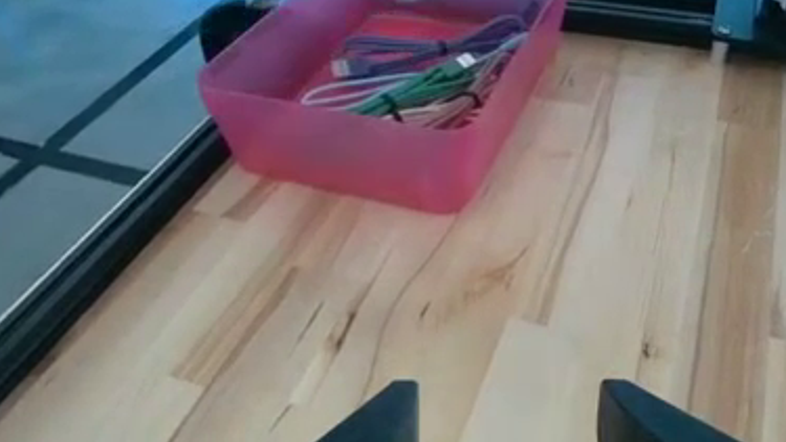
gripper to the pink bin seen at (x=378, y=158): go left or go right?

Left.

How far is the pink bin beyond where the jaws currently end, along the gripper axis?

0.311 m.

